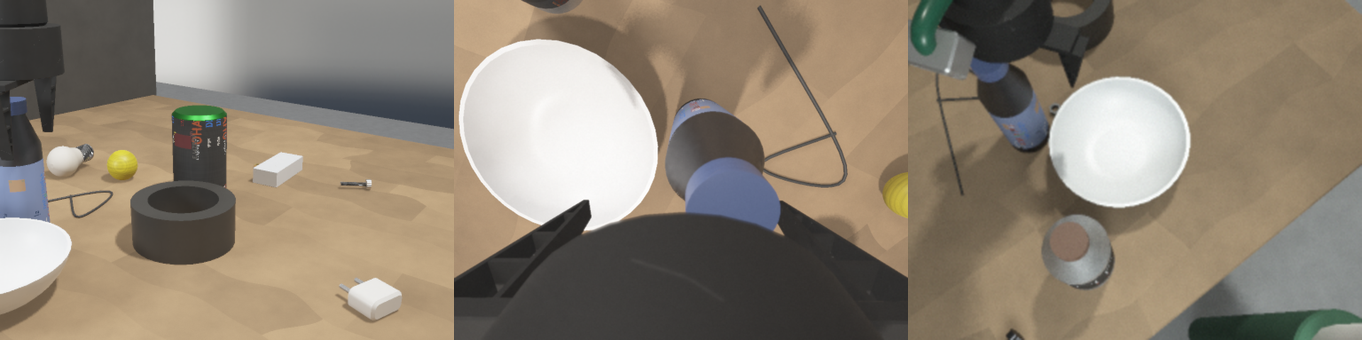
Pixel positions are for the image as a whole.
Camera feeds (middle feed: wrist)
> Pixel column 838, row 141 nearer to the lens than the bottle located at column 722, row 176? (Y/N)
N
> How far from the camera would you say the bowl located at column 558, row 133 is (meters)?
0.220 m
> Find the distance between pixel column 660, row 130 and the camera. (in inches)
8.8 in
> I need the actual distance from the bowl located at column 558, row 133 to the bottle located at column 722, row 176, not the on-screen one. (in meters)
0.196 m
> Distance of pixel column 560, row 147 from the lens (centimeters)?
22.4 cm
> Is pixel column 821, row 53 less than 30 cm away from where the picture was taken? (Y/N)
Y
